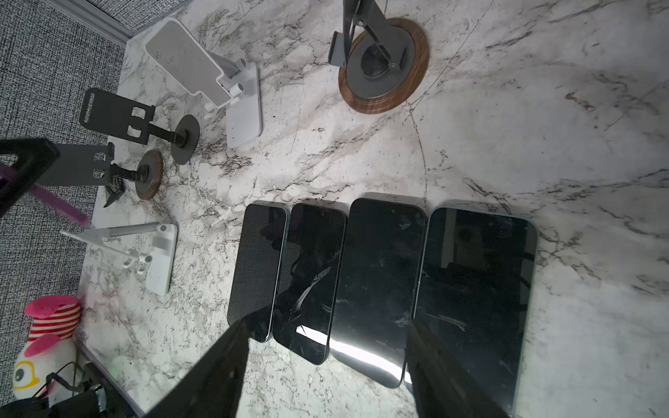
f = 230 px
How far forward until the jaws are level with the phone near (263, 227)? (Unit: cm) Answer in JSON. Answer: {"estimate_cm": 18.4}
Estimate the distance from the camera to the white stand near (205, 73). (Unit: cm) Answer in JSON. Answer: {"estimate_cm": 28.5}
The white stand near (205, 73): lateral and vertical shift needed to align the TCP? (Unit: cm) Answer in JSON. Positive means right and down. Answer: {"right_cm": -14.1, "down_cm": -8.9}
How far laterally do the gripper fingers have to travel to be aligned with the phone near (263, 227)? (Unit: cm) Answer in JSON. Positive means right. Answer: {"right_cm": -7.3}
